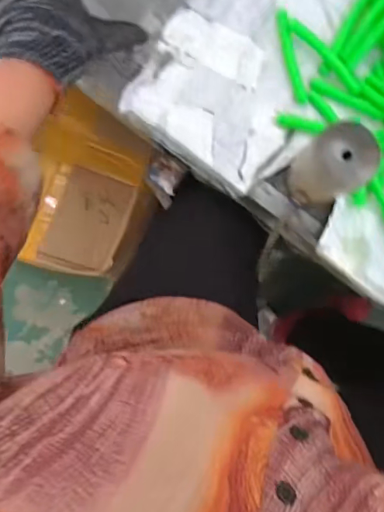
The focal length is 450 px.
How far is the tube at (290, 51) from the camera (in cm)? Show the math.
Edges: (281, 9), (300, 104)
Actual size ≈ 10.6 cm
Apparent size = sqrt((300 - 281)^2 + (104 - 9)^2) = 97 px
Depth = focal length * actual size / apparent size = 450 * 10.6 / 97 = 49.2 cm
